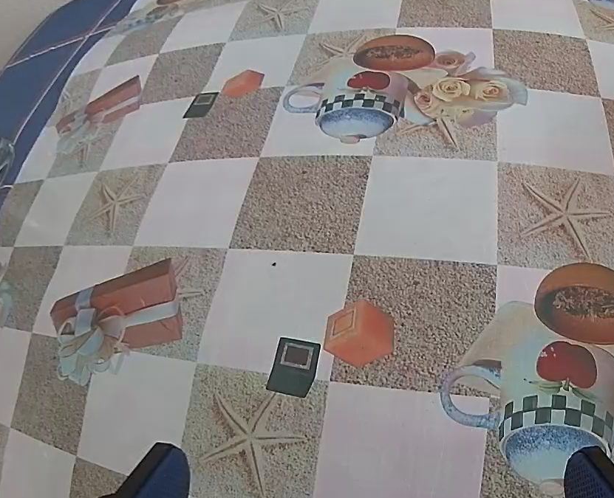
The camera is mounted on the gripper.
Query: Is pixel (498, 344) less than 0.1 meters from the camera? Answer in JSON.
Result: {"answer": false}
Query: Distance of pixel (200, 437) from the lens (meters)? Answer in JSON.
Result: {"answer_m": 0.187}
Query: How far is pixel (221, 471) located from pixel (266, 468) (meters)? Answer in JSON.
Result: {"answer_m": 0.021}
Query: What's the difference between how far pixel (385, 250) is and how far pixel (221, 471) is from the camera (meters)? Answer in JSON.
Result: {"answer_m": 0.031}
